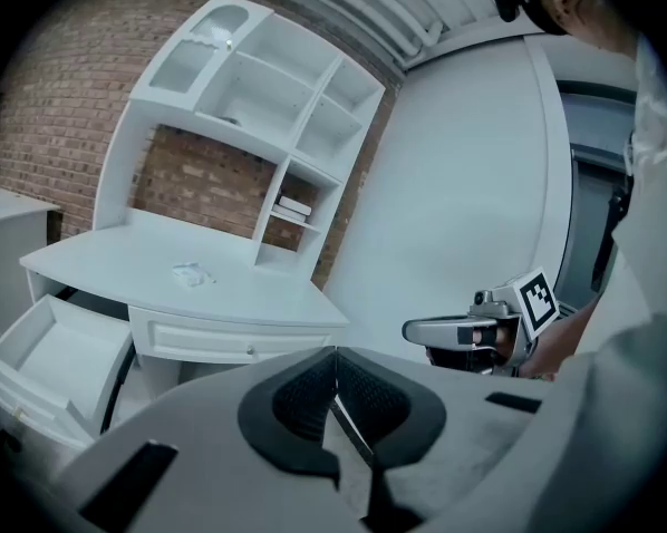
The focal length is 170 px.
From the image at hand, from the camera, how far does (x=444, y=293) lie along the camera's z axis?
2.090 ft

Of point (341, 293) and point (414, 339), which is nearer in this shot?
point (414, 339)

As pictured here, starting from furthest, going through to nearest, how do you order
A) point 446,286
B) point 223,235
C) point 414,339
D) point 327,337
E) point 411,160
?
point 411,160 > point 223,235 > point 446,286 > point 327,337 > point 414,339

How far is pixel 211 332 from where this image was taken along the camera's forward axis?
34.1cm

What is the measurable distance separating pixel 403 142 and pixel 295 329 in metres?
1.258

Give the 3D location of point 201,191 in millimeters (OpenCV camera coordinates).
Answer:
(-681, -387, 701)

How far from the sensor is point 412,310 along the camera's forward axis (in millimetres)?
737

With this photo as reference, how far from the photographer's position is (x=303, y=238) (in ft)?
3.125

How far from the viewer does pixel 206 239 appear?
73.0 cm

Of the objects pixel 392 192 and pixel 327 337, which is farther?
pixel 392 192

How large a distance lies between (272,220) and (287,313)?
2.177 ft

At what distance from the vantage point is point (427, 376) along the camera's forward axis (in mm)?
60

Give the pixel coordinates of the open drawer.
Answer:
(50, 342)

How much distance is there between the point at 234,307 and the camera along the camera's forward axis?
0.391 m

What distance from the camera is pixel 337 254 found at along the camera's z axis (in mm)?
1247

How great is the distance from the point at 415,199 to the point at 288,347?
35.58 inches

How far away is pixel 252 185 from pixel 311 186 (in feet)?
1.139

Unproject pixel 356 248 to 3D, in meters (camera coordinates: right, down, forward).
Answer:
(0.151, -0.122, 1.105)
